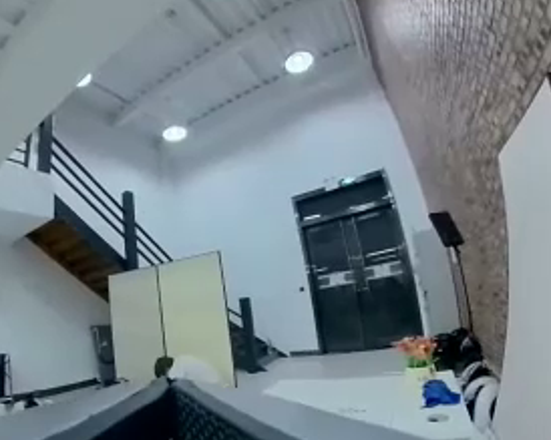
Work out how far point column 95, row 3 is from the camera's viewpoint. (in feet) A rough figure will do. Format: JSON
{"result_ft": 3}
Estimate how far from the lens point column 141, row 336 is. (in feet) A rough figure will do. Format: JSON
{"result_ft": 11}
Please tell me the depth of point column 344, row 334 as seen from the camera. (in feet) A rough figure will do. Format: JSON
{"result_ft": 19}
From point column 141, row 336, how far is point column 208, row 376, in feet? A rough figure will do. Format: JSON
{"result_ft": 4}
